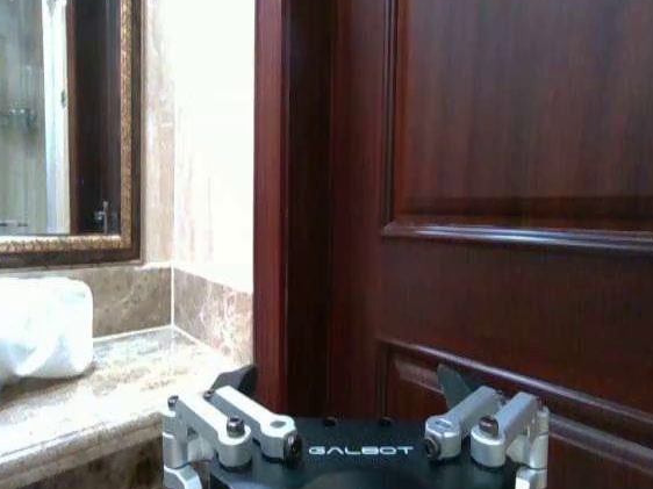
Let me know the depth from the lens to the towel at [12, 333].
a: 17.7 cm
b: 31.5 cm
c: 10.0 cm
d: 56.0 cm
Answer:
d: 56.0 cm
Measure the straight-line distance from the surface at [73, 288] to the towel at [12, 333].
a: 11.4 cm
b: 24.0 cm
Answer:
a: 11.4 cm
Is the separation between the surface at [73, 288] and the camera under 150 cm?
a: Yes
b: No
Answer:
a: Yes
